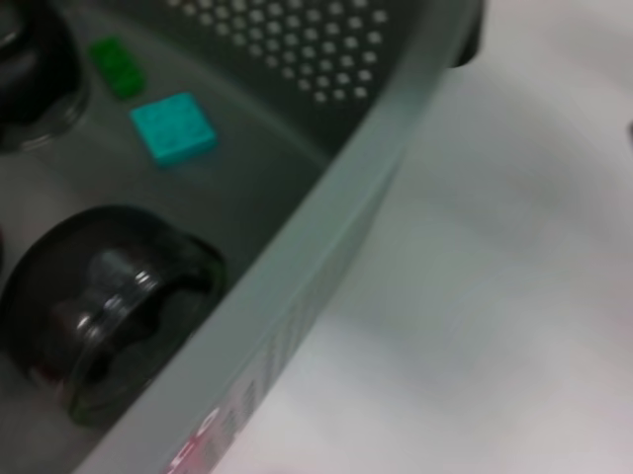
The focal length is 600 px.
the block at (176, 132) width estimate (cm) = 3.2
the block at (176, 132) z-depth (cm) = 29.3
